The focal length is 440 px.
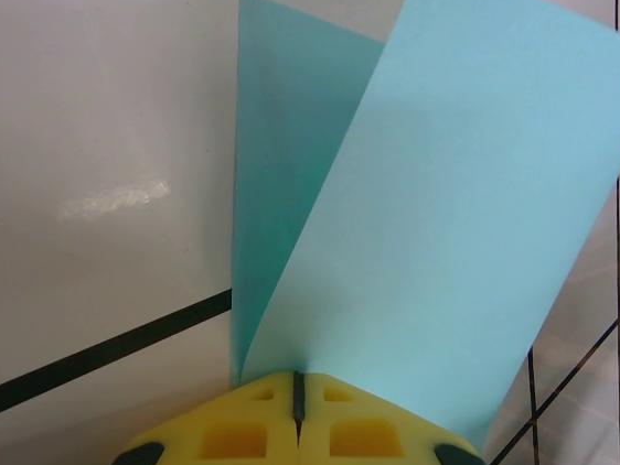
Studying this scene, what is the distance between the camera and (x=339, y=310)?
100 mm

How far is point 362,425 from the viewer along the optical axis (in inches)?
2.78

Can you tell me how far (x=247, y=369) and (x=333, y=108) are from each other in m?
0.059

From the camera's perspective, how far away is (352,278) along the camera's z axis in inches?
3.95

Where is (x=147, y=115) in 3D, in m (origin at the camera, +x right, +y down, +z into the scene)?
(-0.027, -0.020, 0.072)

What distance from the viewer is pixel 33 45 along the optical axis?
6.1 cm

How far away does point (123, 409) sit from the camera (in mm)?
72

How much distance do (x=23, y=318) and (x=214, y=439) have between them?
0.035 m

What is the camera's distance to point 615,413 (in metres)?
0.245

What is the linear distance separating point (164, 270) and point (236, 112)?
32mm

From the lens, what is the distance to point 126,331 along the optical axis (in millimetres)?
72

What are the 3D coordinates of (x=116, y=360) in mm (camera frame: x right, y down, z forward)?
(-32, 22, 71)

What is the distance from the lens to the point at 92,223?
67 mm

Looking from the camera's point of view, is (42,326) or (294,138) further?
(294,138)

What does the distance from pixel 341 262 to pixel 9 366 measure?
0.211 feet

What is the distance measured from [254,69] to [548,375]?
17.5 centimetres

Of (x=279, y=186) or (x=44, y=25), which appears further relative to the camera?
(x=279, y=186)

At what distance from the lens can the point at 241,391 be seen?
81mm

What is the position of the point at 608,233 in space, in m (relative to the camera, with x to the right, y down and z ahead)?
(0.146, 0.000, 0.217)
